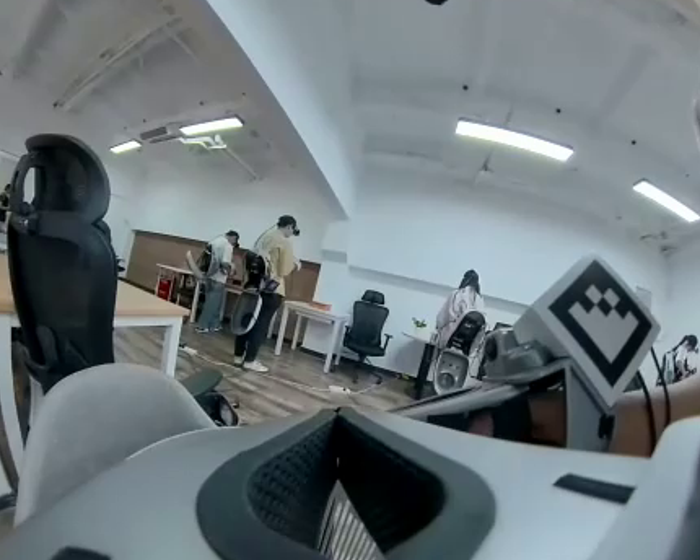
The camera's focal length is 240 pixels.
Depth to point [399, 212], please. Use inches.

134 in.

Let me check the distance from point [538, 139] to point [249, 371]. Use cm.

351 cm.

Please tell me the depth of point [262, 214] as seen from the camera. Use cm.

376 cm.

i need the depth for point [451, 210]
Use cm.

329 cm.

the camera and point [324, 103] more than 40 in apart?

Yep.

